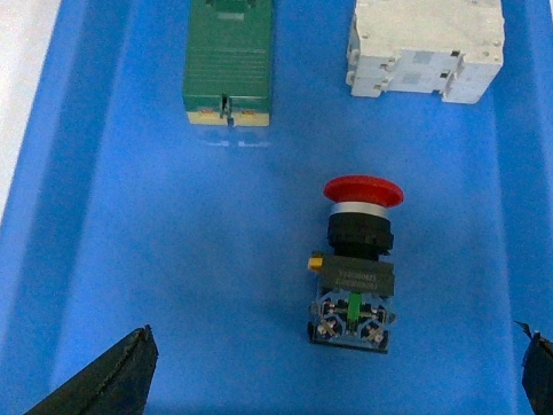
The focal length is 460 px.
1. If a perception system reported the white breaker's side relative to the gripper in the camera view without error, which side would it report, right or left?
right
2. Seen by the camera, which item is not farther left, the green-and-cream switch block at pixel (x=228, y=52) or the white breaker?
the white breaker
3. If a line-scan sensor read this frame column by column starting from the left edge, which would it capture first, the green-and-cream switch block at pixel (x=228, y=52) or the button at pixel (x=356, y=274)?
the green-and-cream switch block
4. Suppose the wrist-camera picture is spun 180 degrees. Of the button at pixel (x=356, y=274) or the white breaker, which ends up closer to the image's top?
the button
